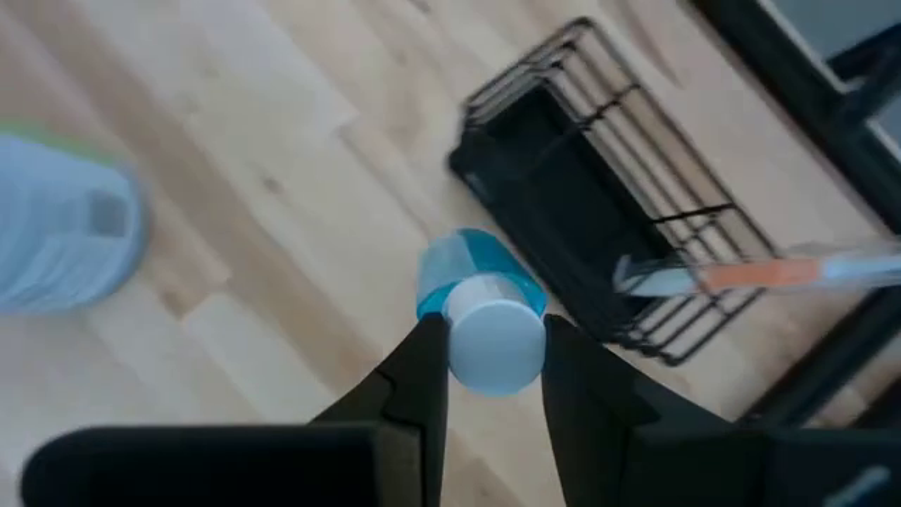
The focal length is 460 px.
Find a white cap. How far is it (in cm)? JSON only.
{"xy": [496, 324], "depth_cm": 9.6}
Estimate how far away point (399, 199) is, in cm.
30.1
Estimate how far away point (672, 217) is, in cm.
29.2
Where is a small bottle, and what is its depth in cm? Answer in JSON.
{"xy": [73, 216], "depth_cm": 23.0}
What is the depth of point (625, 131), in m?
0.31
